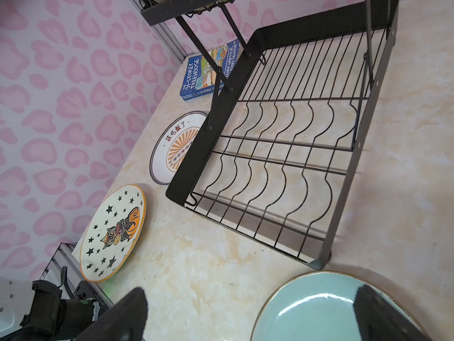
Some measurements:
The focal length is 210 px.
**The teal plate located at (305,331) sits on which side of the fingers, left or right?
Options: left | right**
right

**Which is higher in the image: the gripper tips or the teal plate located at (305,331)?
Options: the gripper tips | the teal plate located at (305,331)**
the gripper tips

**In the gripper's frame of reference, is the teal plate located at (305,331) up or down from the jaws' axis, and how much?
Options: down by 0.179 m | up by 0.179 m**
down by 0.179 m

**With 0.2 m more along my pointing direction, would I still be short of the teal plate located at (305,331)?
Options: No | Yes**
No

